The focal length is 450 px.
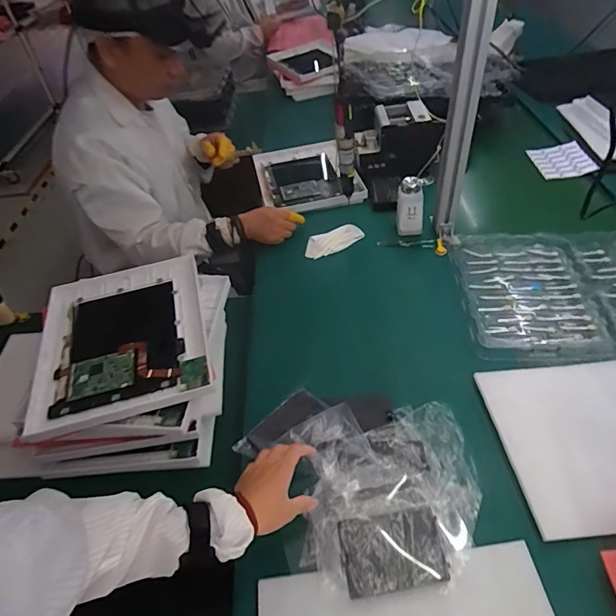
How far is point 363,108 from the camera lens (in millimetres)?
1285

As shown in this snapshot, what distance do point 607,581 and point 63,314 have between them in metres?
0.840

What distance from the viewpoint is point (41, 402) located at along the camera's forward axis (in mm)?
627

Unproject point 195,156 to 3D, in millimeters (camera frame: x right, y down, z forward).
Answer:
(-295, -398, 1174)

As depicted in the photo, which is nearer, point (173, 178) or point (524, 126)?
point (173, 178)

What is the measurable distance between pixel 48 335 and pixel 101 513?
1.360ft

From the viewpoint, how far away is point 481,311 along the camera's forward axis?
798mm

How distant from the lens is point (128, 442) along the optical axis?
0.674 m

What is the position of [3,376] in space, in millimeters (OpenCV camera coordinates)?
(-538, 121, 791)

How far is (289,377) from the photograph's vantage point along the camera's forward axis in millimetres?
799

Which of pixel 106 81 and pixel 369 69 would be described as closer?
pixel 106 81

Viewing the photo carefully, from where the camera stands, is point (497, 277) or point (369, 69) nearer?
point (497, 277)

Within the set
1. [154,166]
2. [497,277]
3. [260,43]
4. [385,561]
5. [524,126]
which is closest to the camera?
[385,561]

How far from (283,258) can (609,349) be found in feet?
2.064

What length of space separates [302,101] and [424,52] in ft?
1.435

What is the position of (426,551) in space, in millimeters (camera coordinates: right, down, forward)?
(140, 289, 530)

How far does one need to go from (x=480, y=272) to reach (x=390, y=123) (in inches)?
18.16

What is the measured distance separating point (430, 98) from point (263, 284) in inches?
29.43

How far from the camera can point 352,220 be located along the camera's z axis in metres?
1.025

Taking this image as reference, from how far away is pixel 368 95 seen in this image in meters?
1.278

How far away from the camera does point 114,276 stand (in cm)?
78.9

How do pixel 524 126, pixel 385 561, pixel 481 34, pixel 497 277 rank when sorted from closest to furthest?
pixel 385 561
pixel 481 34
pixel 497 277
pixel 524 126

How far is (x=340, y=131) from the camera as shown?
3.008 feet
